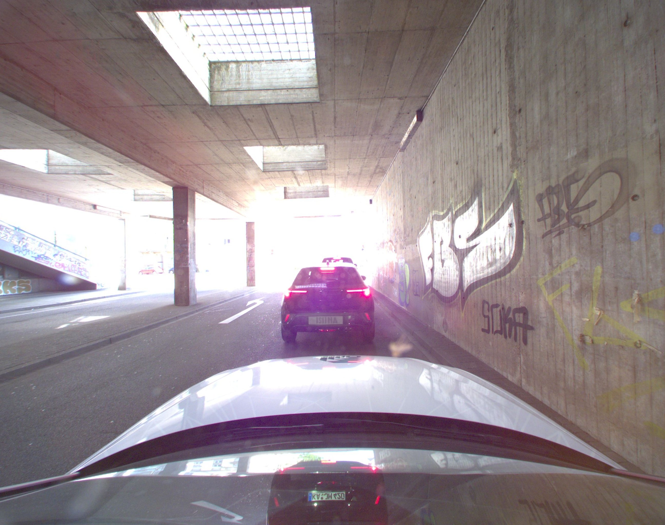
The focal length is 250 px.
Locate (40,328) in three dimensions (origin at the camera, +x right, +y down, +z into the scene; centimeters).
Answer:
(-732, 165, 613)

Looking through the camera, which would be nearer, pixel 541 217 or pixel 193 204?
pixel 541 217

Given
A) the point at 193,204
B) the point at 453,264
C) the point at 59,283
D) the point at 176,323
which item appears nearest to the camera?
the point at 453,264

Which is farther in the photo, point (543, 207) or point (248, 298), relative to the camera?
point (248, 298)

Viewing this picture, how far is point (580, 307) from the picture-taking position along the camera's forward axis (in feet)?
6.89

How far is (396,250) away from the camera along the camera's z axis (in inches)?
332

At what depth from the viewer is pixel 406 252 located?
7166mm

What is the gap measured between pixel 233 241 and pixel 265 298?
135 ft

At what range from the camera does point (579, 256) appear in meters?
2.09

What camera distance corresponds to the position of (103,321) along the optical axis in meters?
6.33

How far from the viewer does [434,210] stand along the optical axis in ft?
16.7

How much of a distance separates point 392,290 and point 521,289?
20.9ft

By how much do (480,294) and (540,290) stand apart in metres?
1.03

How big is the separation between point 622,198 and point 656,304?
74 cm

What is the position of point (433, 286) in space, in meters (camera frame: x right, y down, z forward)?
(2.03, 0.52, 5.22)

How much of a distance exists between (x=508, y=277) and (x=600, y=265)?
103 centimetres

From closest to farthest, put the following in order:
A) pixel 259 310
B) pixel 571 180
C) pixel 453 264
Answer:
pixel 571 180 < pixel 453 264 < pixel 259 310

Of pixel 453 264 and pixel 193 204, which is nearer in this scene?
pixel 453 264

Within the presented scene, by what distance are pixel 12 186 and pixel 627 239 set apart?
1777 cm

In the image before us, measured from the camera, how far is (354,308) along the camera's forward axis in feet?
14.8

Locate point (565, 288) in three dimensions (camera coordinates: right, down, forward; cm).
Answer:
(206, 25, 224)

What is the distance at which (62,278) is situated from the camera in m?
14.6

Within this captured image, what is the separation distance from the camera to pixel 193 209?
8844 mm
